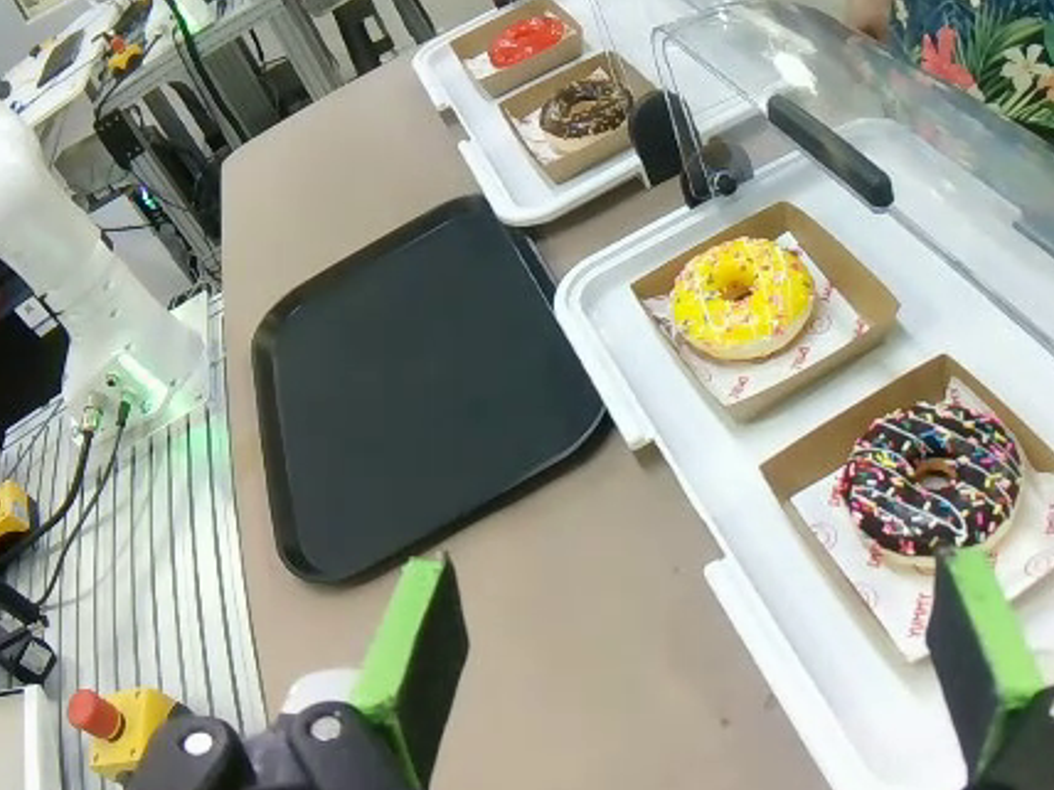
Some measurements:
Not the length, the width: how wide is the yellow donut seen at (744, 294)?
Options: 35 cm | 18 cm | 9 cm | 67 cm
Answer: 9 cm
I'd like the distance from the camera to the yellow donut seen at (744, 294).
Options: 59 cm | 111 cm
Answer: 59 cm
